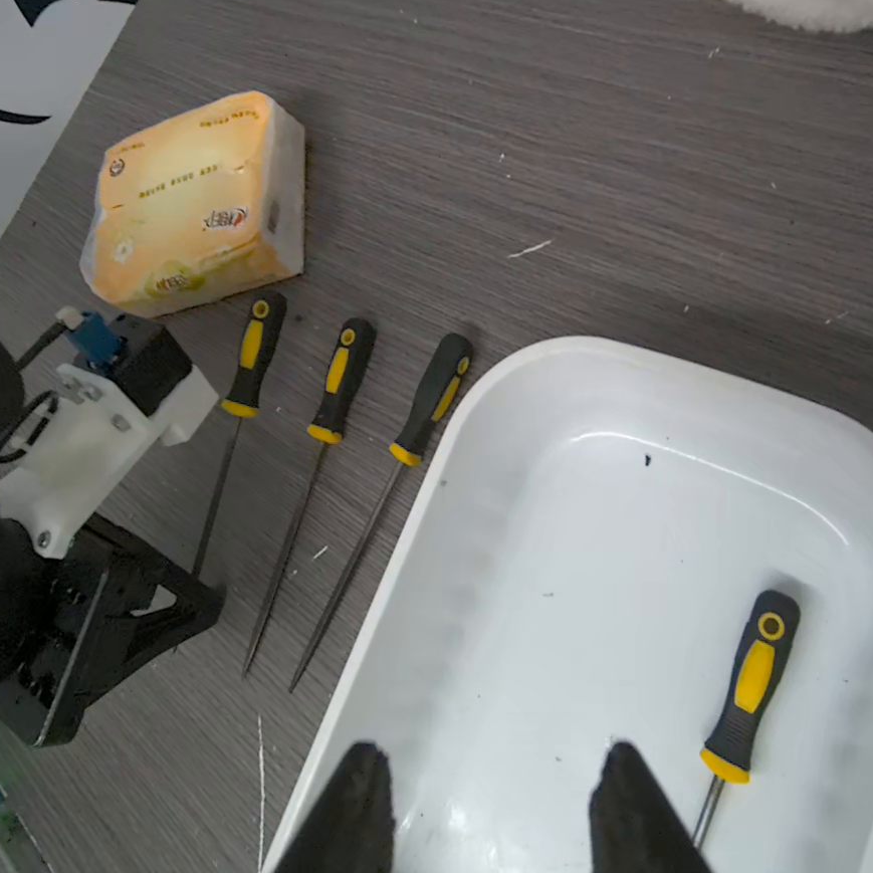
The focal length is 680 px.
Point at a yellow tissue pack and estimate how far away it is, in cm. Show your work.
Position in the image: (200, 188)
Edge pixels: (86, 241), (302, 172)
Size in the image = sqrt((302 - 86)^2 + (241 - 172)^2) = 227 px
Real size: about 14.0 cm
Depth = focal length * real size / size in the image = 680 * 14.0 / 227 = 41.9 cm
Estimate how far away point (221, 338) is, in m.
0.408
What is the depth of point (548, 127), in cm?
35.4
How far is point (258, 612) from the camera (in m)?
0.344
